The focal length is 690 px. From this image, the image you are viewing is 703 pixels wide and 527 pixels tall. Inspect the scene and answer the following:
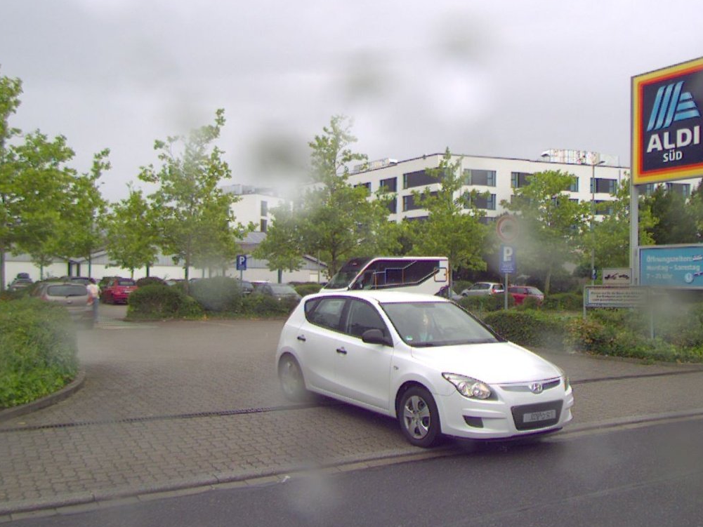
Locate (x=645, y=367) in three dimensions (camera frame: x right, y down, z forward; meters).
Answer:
(5.22, 1.78, 12.27)

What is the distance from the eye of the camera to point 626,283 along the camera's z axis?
14.5 meters

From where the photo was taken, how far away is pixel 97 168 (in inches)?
1691

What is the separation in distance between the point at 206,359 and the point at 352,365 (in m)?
4.41

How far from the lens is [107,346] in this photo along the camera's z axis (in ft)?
45.1

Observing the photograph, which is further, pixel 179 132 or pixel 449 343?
pixel 179 132

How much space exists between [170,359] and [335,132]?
2371cm

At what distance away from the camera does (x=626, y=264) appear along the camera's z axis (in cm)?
1458

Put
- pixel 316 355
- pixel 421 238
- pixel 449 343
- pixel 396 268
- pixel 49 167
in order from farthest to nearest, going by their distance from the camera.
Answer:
pixel 421 238
pixel 396 268
pixel 49 167
pixel 316 355
pixel 449 343

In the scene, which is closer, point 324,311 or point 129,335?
point 324,311

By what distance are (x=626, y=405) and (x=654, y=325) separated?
6.46 m

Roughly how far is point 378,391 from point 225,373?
144 inches

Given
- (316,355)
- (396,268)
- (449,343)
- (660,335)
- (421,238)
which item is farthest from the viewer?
(421,238)

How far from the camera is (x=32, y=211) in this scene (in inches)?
885

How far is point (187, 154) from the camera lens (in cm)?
2847

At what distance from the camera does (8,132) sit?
2513cm

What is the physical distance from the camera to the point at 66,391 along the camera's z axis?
866cm

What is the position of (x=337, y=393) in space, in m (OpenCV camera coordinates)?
(-0.17, 1.50, 8.31)

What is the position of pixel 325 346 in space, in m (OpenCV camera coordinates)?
(-0.32, 0.97, 8.38)

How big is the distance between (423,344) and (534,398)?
4.03 ft

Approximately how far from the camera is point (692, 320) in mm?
14517

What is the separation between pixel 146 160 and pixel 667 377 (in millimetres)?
22666

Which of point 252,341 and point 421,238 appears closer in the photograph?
point 252,341
